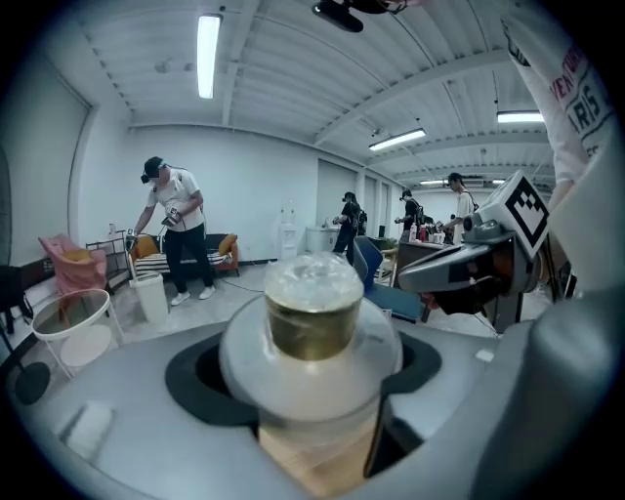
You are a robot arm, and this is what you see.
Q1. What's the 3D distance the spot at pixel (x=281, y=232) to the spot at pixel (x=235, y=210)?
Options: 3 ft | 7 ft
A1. 3 ft

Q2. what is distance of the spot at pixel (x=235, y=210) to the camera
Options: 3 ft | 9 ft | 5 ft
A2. 9 ft

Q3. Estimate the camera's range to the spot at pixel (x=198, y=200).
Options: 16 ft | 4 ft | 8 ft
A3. 4 ft

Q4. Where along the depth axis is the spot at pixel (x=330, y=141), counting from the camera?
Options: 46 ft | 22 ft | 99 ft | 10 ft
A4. 10 ft

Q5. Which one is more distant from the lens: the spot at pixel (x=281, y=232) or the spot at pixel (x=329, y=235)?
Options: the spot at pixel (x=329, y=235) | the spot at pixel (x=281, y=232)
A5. the spot at pixel (x=329, y=235)

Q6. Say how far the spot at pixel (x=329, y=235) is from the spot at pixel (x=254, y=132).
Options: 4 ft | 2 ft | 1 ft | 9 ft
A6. 9 ft

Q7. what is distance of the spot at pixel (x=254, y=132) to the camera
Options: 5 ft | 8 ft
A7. 8 ft

